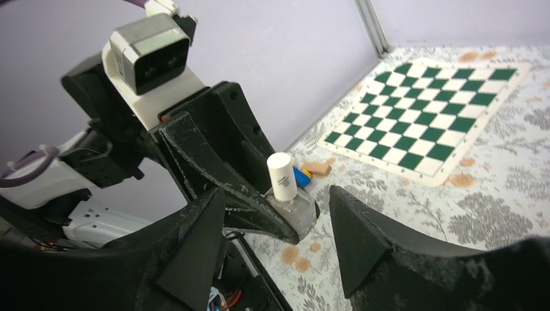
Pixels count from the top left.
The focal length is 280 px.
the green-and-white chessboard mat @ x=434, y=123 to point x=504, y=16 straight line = 275 millimetres.
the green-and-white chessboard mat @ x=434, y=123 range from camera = 565 millimetres.
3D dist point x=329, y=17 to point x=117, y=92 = 731 millimetres.
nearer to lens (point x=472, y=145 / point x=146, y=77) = Point x=146, y=77.
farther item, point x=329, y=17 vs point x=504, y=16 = Point x=329, y=17.
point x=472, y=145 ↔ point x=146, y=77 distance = 528 millimetres.
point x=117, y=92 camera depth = 240 millimetres.
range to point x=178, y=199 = 785 millimetres.
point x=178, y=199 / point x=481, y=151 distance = 709 millimetres.
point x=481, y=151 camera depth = 472 millimetres.
